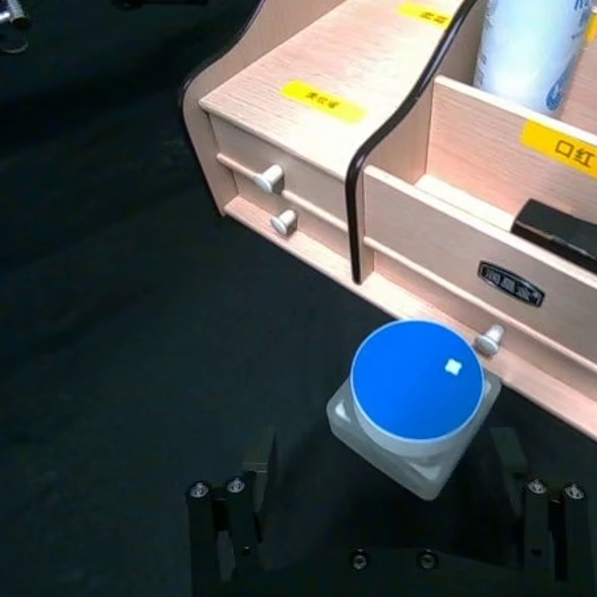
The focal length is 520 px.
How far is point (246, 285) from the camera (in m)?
0.306
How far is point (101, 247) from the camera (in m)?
0.328
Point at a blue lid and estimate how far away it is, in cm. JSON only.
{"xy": [418, 378], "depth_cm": 21.0}
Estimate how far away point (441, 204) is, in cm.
21.8
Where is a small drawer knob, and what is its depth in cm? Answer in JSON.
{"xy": [285, 222], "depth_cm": 30.3}
